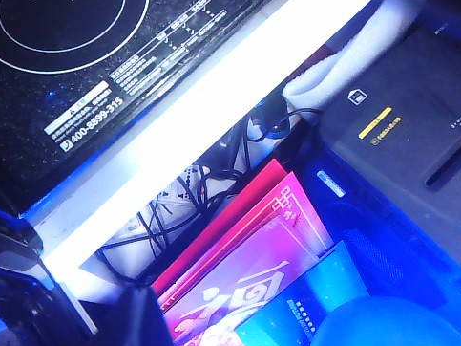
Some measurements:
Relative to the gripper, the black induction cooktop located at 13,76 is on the left.
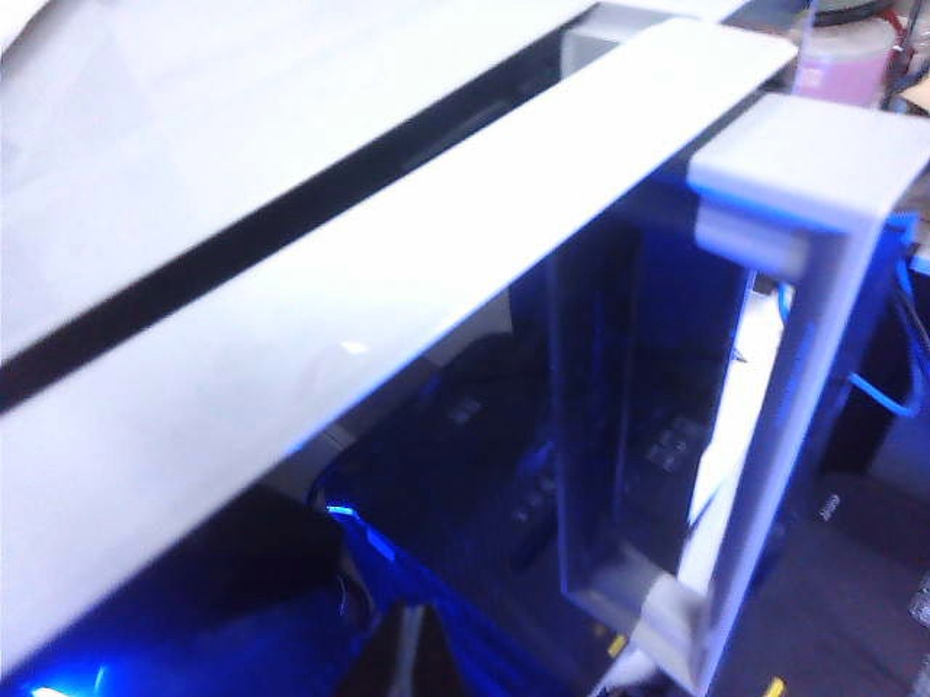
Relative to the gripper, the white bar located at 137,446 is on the left.
